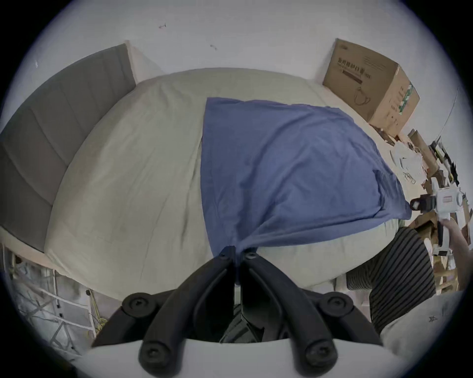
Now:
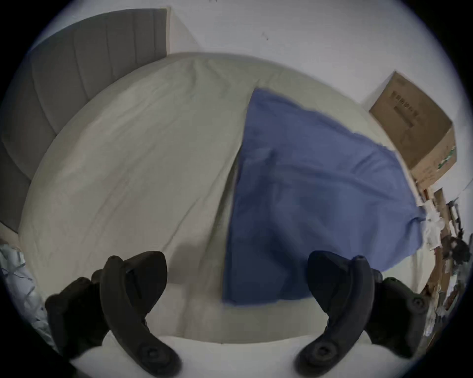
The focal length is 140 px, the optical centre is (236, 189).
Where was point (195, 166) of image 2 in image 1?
[181, 149]
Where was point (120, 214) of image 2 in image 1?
[147, 180]
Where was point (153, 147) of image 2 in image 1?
[157, 147]
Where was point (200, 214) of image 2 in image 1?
[188, 166]
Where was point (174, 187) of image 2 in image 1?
[173, 160]
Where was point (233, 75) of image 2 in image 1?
[193, 91]
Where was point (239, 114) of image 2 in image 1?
[200, 118]
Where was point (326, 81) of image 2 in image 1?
[275, 69]
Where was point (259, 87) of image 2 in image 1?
[211, 96]
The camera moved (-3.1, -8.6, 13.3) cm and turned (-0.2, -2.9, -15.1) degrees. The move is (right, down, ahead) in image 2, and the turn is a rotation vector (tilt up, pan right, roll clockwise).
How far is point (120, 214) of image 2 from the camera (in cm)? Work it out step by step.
Same point in image 1: (147, 180)
Lens distortion: too large to triangulate
Estimated depth ≈ 10.7 cm
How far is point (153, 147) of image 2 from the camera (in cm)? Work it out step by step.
Same point in image 1: (157, 147)
Lens distortion: too large to triangulate
Estimated depth ≈ 15.0 cm
